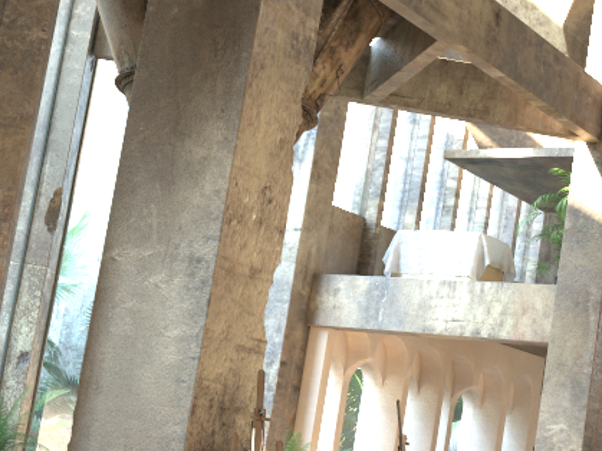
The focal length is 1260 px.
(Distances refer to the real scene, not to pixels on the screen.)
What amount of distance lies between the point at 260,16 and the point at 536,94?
17.8 feet

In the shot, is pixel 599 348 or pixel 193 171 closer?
pixel 193 171

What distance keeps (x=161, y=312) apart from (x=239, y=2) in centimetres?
217

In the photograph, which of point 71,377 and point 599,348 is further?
point 71,377

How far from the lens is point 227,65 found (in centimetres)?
878

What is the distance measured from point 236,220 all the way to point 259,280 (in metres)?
0.47

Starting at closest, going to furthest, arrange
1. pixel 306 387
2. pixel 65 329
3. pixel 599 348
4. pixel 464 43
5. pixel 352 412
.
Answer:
1. pixel 464 43
2. pixel 599 348
3. pixel 306 387
4. pixel 65 329
5. pixel 352 412

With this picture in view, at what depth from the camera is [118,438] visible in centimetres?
859

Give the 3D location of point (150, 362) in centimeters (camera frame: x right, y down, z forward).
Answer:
(-99, 92, 857)

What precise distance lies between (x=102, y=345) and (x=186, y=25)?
231cm

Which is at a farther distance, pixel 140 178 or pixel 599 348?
pixel 599 348

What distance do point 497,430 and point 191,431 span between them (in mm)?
13144

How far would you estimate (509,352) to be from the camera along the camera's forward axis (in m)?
20.9

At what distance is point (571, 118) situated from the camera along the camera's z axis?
46.0ft

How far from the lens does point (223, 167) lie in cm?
858

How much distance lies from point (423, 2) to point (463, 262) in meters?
5.62

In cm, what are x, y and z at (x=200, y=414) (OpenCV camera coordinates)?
(-65, 123, 831)

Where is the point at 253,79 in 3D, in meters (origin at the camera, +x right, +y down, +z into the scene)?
(-0.30, -0.97, 8.67)

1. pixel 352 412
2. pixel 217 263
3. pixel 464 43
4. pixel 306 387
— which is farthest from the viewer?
pixel 352 412

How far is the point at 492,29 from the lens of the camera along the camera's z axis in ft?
41.6

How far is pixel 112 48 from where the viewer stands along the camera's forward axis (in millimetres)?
12609

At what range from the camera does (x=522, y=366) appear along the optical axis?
21.2 meters

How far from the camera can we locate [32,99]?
909 centimetres
